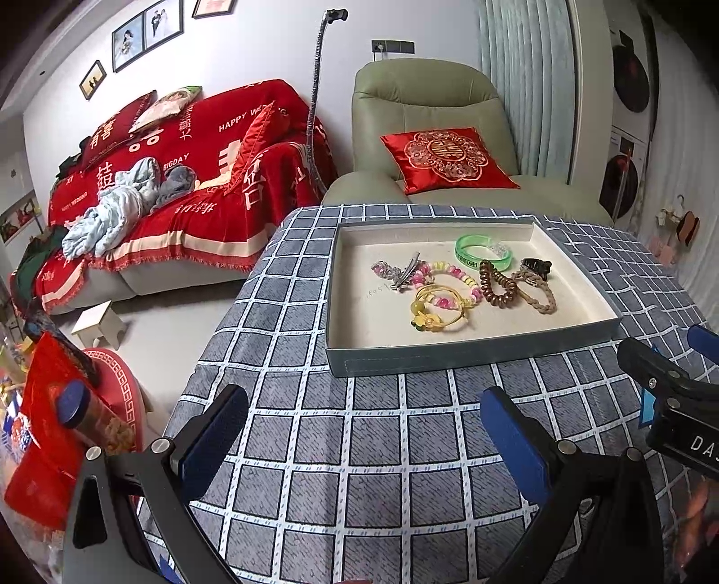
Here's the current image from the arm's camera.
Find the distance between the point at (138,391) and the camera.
roughly 43.0cm
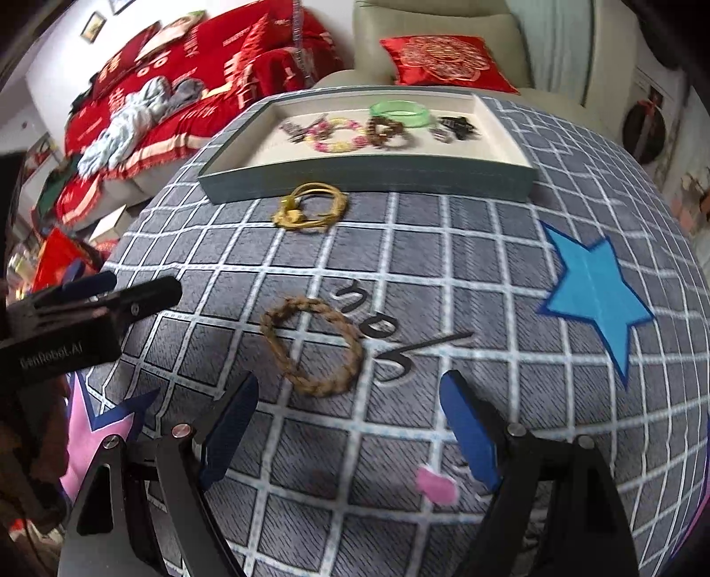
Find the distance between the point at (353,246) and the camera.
roughly 17.6cm
